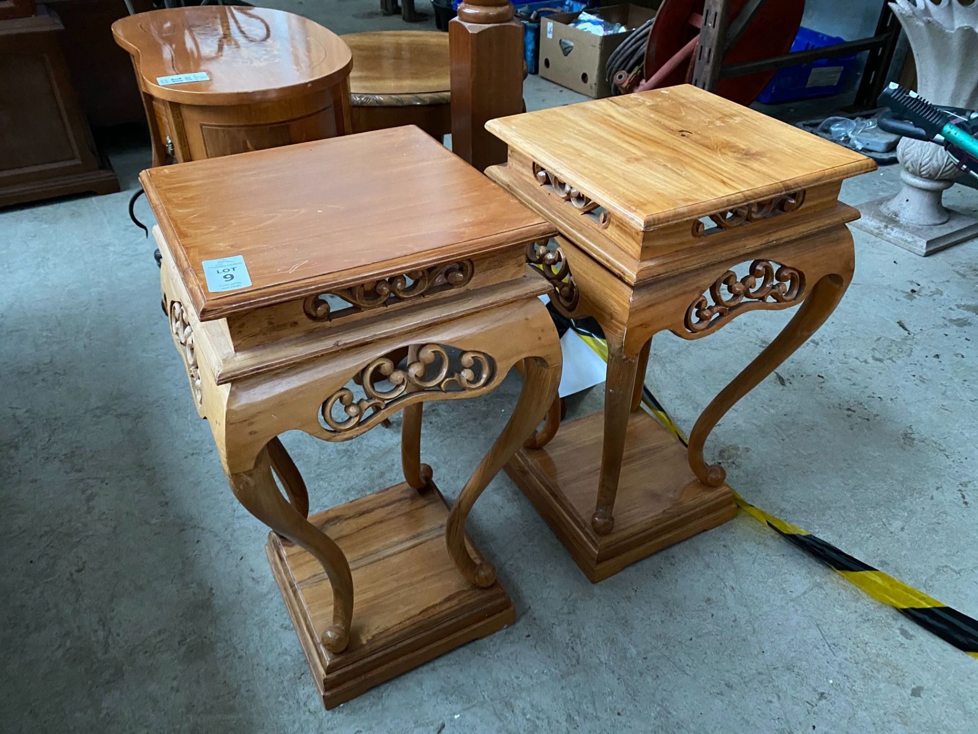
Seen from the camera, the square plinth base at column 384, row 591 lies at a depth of 4.7 feet.
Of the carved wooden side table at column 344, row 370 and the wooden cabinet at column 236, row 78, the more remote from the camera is the wooden cabinet.
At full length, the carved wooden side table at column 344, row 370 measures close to 2.2 feet.
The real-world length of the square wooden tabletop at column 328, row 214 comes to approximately 1.6 feet.
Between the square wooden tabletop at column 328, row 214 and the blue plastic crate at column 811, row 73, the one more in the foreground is the square wooden tabletop.
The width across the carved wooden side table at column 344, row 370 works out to 1.5 feet.
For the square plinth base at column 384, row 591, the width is 1.0 feet.
